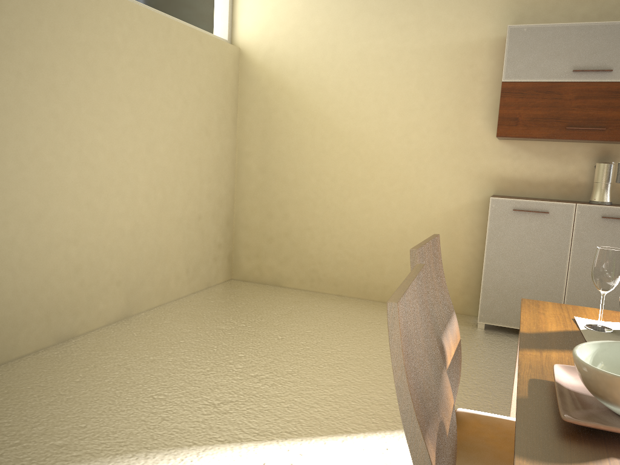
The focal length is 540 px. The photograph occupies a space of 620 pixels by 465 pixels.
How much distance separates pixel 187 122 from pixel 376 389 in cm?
263

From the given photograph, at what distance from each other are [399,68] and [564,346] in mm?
3512

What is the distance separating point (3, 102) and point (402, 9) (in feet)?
10.1

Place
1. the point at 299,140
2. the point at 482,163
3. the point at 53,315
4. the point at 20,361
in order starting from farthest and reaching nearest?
1. the point at 299,140
2. the point at 482,163
3. the point at 53,315
4. the point at 20,361

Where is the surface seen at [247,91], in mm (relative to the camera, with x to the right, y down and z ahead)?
(-579, -1314, 5013)

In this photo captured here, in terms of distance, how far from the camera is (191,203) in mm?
4513

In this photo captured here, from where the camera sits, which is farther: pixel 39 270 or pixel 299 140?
pixel 299 140

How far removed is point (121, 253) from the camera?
3783mm

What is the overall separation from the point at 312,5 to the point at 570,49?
216 cm

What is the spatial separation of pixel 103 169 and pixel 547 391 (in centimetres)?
316

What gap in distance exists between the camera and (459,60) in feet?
14.1

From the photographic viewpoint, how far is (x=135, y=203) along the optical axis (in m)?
3.87

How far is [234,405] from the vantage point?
8.68 ft

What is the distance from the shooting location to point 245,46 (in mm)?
4973

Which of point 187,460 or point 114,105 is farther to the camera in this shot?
point 114,105

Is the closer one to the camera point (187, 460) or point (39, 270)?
point (187, 460)

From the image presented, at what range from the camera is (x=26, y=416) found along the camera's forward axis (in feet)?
7.99

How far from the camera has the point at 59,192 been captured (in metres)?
3.23

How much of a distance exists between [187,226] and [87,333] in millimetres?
1275

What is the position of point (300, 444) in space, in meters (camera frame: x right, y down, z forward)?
(-0.04, 0.92, 2.32)

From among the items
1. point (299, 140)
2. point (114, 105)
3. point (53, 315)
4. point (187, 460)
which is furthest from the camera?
point (299, 140)

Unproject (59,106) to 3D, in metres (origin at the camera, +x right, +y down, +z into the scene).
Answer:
(-1.48, -0.74, 3.16)

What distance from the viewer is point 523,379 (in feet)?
3.75
